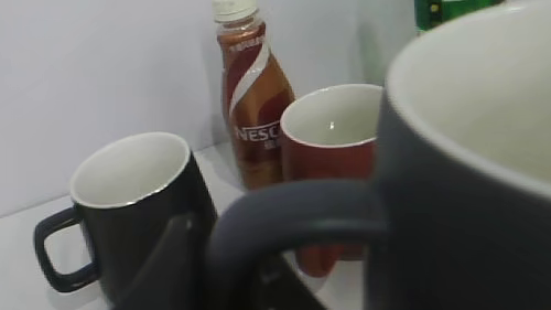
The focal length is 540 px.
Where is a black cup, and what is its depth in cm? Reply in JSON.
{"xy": [142, 180], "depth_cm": 37.6}
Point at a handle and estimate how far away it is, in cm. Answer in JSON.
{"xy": [64, 218], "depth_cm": 33.5}
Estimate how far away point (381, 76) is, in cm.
52.7
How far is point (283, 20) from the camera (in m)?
0.483
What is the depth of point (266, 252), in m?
0.087
